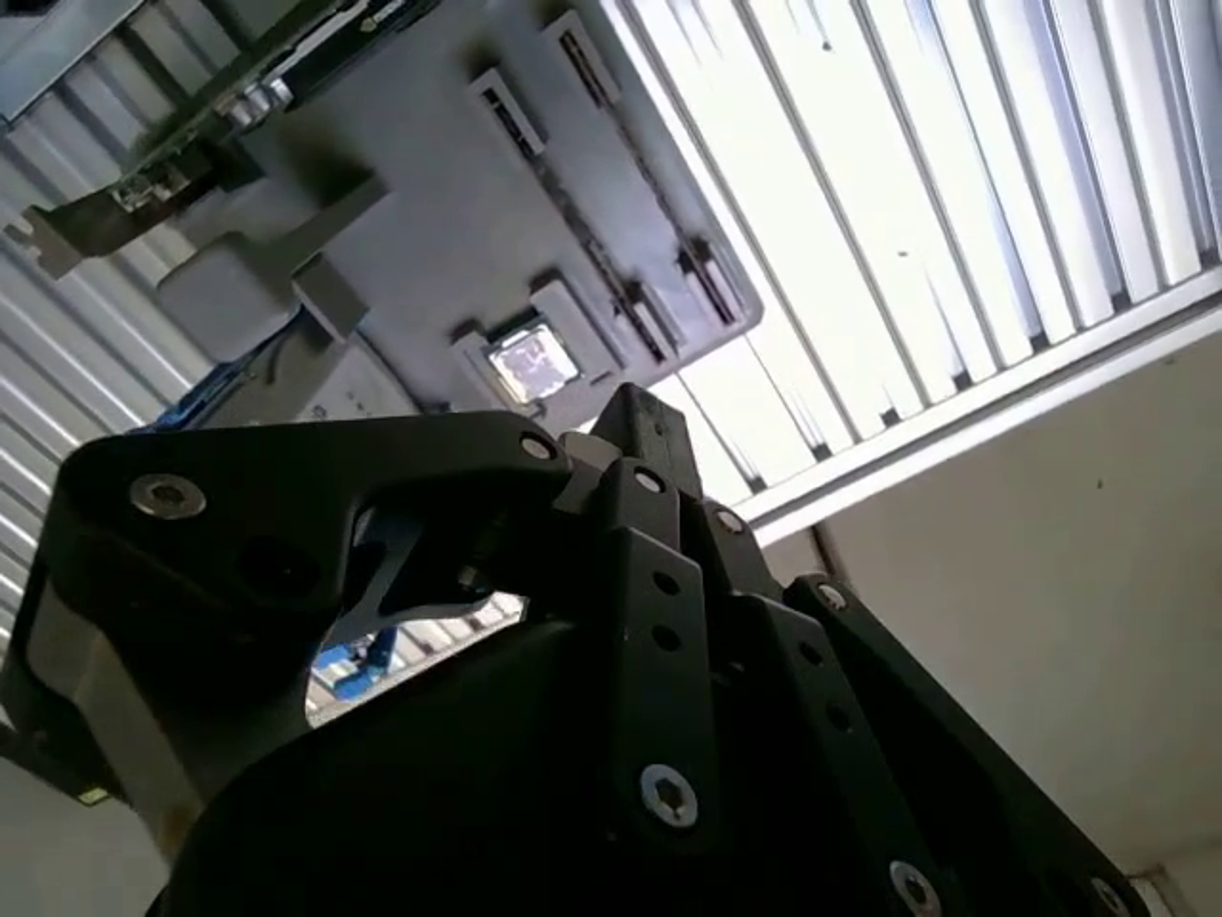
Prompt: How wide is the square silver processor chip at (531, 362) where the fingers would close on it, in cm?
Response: 3.5 cm

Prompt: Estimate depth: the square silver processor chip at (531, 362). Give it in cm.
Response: 36.2 cm

